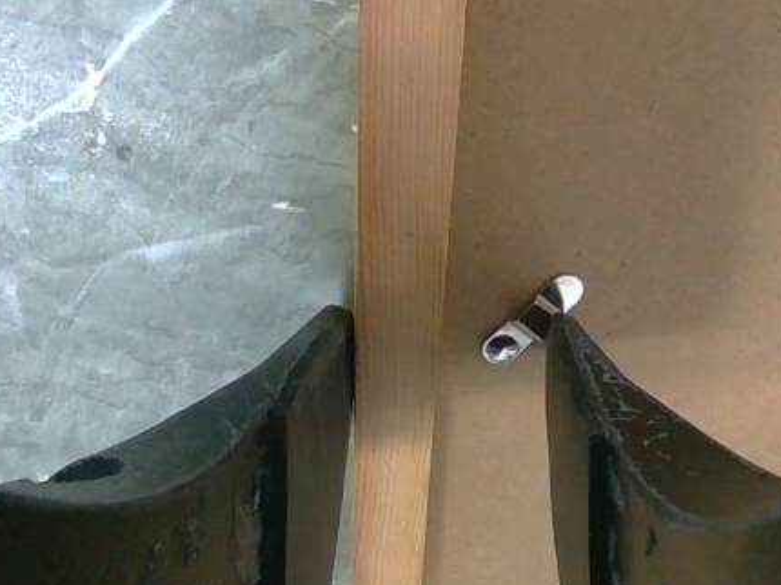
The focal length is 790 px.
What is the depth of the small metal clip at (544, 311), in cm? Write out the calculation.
Actual size: about 2.4 cm
Edges: (490, 362), (579, 279)
Size in the image = sqrt((579 - 490)^2 + (362 - 279)^2) = 122 px
Depth = focal length * actual size / size in the image = 790 * 2.4 / 122 = 15.5 cm
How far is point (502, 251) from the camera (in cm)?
14.3
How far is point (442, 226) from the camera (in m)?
0.128
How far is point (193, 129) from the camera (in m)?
0.133
